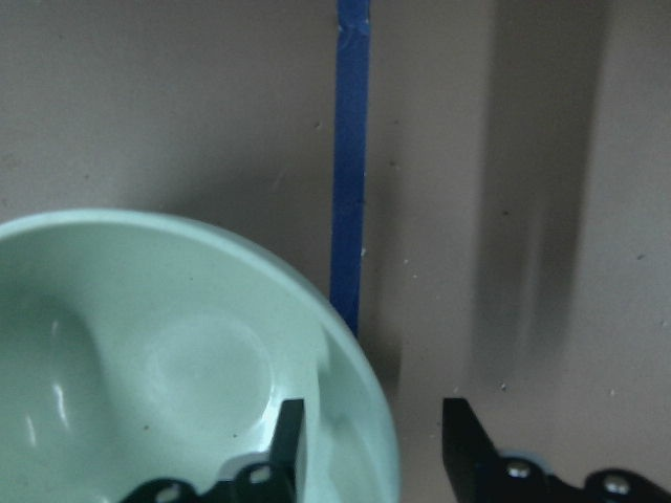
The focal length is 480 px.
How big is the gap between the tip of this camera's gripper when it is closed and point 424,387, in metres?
0.02

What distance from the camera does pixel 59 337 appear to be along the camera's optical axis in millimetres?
155

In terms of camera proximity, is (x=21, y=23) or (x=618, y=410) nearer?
(x=21, y=23)

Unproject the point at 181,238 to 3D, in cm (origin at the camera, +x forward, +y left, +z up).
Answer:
(12.8, 4.2, 0.3)

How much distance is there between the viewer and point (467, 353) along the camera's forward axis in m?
0.17

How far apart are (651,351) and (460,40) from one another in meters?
0.12

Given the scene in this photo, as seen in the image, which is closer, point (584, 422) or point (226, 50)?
point (226, 50)

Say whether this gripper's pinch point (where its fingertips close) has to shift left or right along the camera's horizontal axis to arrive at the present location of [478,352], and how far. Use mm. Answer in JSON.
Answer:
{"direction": "right", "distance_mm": 36}

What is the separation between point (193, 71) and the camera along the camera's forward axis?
0.484ft

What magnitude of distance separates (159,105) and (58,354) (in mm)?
87

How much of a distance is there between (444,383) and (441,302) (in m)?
0.03

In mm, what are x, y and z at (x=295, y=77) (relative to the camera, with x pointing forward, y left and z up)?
(147, 14, 52)

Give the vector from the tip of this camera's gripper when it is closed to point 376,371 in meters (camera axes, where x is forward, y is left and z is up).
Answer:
(0.008, -0.001, 0.017)

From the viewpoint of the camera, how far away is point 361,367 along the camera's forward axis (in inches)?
5.31

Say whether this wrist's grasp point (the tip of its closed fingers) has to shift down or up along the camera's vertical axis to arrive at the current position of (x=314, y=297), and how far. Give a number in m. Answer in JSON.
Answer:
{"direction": "up", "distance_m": 0.046}

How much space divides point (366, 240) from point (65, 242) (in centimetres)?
8.5

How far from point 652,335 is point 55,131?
206 mm

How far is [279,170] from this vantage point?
0.15 m

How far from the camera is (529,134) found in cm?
14.8

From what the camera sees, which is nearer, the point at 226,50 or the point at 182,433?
the point at 226,50

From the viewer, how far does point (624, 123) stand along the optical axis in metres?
0.15

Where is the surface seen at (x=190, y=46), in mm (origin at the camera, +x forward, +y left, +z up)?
(146, 46, 61)

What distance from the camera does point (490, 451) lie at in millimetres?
122

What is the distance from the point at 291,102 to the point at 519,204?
78 mm

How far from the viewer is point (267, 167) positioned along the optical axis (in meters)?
0.15
